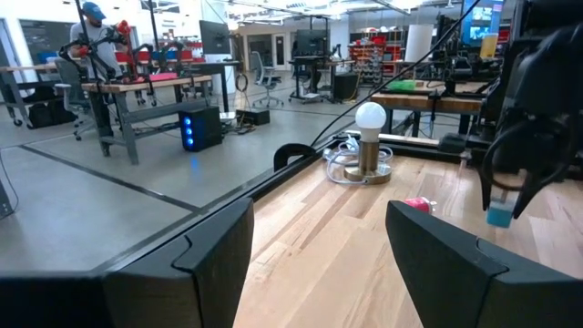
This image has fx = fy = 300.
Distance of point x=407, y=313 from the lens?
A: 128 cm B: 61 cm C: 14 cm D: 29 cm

D: 29 cm

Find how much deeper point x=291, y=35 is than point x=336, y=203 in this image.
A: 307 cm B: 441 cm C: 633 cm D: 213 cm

B: 441 cm

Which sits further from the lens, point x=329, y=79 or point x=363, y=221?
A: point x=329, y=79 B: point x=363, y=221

A: point x=329, y=79

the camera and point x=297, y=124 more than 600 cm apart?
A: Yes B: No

B: No

